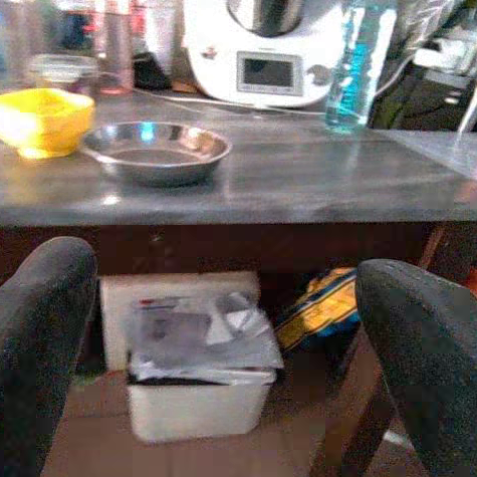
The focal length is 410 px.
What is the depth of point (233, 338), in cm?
85.7
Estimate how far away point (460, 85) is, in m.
0.760
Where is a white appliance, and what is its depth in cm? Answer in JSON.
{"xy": [266, 52], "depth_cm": 73.5}
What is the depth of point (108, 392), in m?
1.021
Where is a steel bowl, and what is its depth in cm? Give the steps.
Pixel: (155, 151)
Edges: (83, 143), (219, 162)
Apparent span = √((219 - 83)² + (162 - 143)²) = 137 px
Actual span ≈ 14.1 cm
Depth = focal length × actual span / apparent span = 410 × 14.1 / 137 = 42.2 cm
